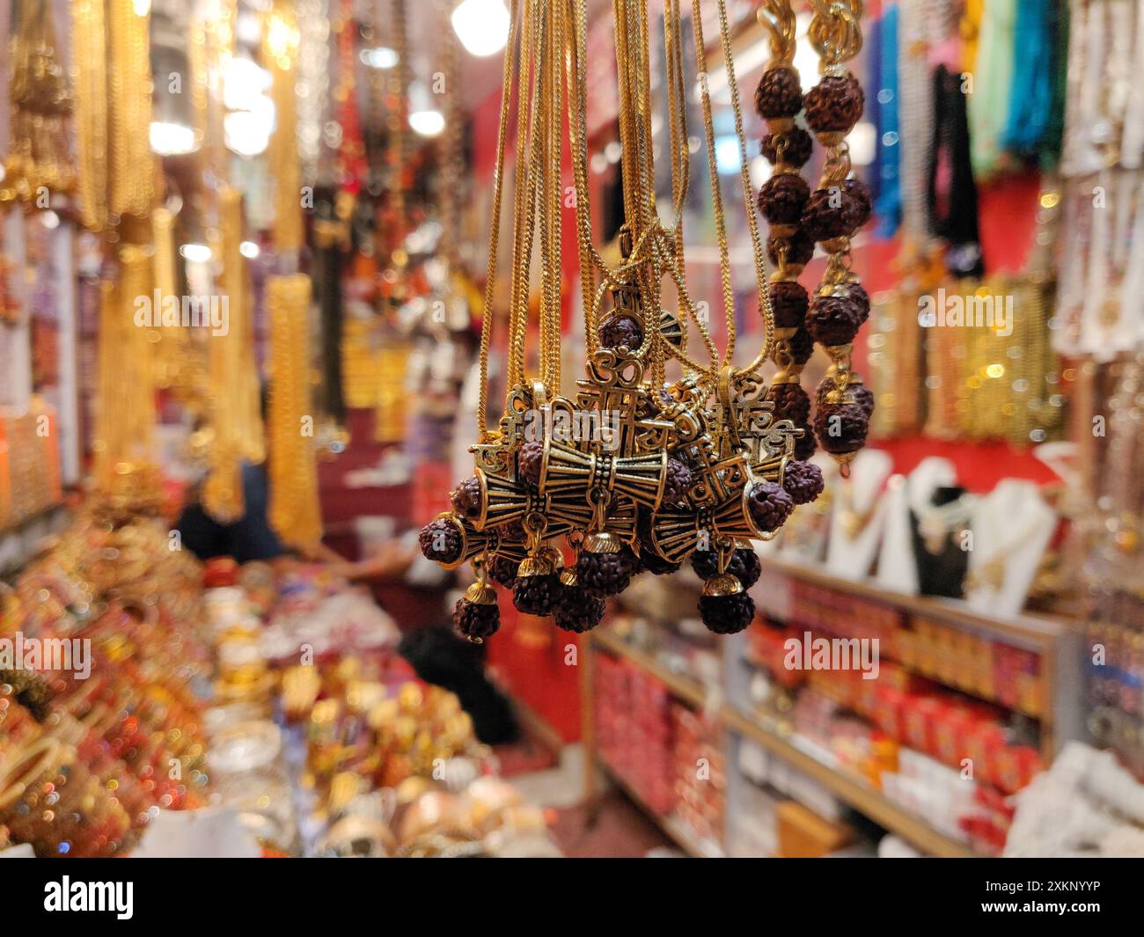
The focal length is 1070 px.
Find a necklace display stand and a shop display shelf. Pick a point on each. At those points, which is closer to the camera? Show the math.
Necklace display stand: pixel (902, 524), depth: about 169.4 cm
Shop display shelf: pixel (790, 753), depth: about 191.8 cm
Depths: 169.4 < 191.8
Closer to the camera: necklace display stand
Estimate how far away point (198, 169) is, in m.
1.98
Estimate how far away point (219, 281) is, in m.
2.04
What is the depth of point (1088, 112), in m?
1.44
